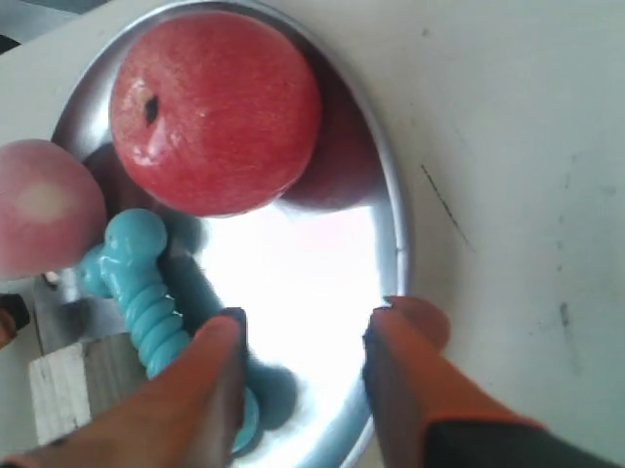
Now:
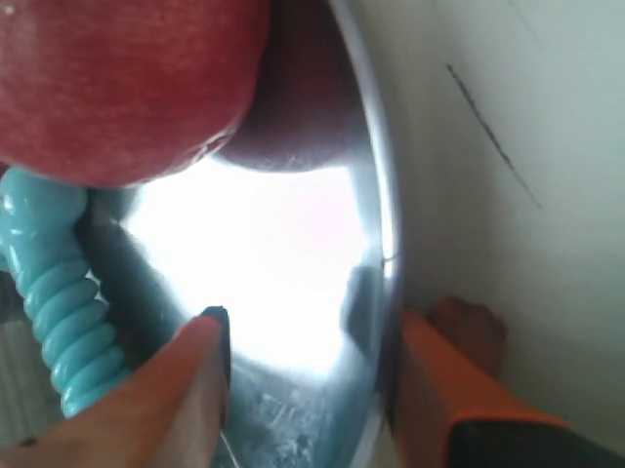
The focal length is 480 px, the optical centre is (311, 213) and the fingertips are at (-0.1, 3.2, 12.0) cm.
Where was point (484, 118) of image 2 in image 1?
[443, 197]
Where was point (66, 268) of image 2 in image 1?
[152, 290]
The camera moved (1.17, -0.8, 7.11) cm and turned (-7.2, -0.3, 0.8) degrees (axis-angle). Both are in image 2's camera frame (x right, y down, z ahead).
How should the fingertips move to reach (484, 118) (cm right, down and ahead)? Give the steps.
In image 1: (443, 197)
Lens distortion: small
Corrected for the turn = (443, 197) rotated by (7.2, 0.3, -0.8) degrees = (447, 134)
Shift in x = 447 − 484 = -37 px
Pixels from centre = 447 − 311 = 136 px
Depth = (focal length × move right − pixels from centre × move ahead) ÷ shift = (480 × 1.17 − 136 × 7.11) ÷ (-37) = (561.6 − 966.96) ÷ (-37) = -405.36 ÷ (-37) = 11.0 cm
Right of the camera = (x − centre x) × depth ÷ focal length = (484 − 311) × 11.0 ÷ 480 = 4.0 cm
Down from the camera = (y − centre y) × depth ÷ focal length = (118 − 213) × 11.0 ÷ 480 = -2.2 cm
Offset = (right, down, depth) − fingertips = (4.0, -2.2, 11.0) − (-0.1, 3.2, 12.0) = (4.1, -5.4, -1.0) cm
Between the fingers? no
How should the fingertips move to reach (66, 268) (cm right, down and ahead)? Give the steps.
In image 1: (152, 290)
Lens distortion: small
Corrected for the turn = (152, 290) rotated by (7.2, 0.3, -0.8) degrees = (157, 231)
Shift in x = 157 − 66 = 91 px
Pixels from centre = 157 − 311 = -154 px
Depth = (focal length × move right − pixels from centre × move ahead) ÷ shift = (480 × 1.17 − (-154) × 7.11) ÷ 91 = (561.6 − (-1094.94)) ÷ 91 = 1656.54 ÷ 91 = 18.2 cm
Right of the camera = (x − centre x) × depth ÷ focal length = (66 − 311) × 18.2 ÷ 480 = -9.3 cm
Down from the camera = (y − centre y) × depth ÷ focal length = (268 − 213) × 18.2 ÷ 480 = 2.1 cm
Offset = (right, down, depth) − fingertips = (-9.3, 2.1, 18.2) − (-0.1, 3.2, 12.0) = (-9.2, -1.1, 6.2) cm
Between the fingers? no
